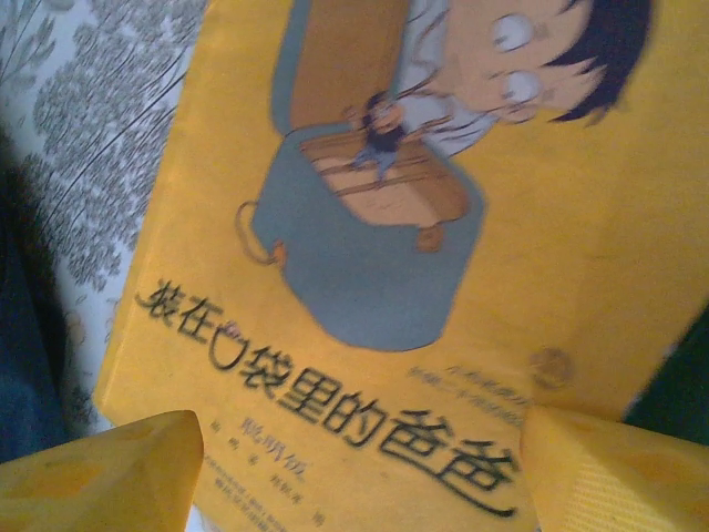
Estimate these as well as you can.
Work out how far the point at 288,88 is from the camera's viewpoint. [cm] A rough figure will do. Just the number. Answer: 12
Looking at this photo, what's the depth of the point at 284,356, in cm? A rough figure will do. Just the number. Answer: 12
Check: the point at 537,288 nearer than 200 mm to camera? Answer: yes
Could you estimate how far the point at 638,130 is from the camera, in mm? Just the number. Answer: 84
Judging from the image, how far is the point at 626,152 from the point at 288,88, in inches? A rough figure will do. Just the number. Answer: 3
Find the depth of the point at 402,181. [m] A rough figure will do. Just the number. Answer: 0.11
